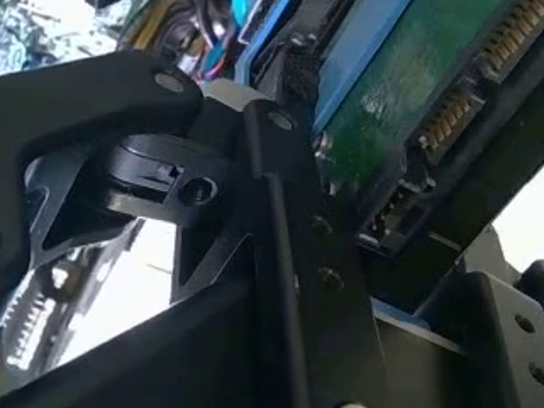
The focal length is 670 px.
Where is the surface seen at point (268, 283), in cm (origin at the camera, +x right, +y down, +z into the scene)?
(0.0, 0.9, 8.1)

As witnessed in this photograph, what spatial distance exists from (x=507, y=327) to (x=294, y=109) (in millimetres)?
59

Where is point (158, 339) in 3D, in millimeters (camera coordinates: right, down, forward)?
(-12, 14, 74)

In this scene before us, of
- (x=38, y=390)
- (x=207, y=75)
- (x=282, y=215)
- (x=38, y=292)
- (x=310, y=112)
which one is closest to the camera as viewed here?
(x=38, y=390)

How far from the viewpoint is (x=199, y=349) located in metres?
0.07

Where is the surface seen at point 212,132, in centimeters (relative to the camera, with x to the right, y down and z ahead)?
(-0.9, -1.2, 10.8)

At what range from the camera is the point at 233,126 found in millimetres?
110

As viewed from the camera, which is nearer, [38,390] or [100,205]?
[38,390]

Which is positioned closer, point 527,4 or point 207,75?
point 527,4

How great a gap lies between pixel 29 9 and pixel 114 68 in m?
0.30

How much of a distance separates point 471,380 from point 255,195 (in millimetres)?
38

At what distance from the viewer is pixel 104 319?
0.31 metres

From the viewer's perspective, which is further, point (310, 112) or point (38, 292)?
point (38, 292)

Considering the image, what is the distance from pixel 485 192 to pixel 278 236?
3.5 centimetres

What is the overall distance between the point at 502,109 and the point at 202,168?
0.148 feet

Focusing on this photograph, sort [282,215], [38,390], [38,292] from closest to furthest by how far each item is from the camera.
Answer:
1. [38,390]
2. [282,215]
3. [38,292]

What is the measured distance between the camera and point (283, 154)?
10.1 cm

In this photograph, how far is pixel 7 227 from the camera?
2.75 inches

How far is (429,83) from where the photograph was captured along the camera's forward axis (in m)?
0.10

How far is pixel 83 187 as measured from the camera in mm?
101

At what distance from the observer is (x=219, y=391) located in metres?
0.07

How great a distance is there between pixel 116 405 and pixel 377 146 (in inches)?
2.41

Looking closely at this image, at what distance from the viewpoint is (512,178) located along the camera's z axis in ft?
0.32
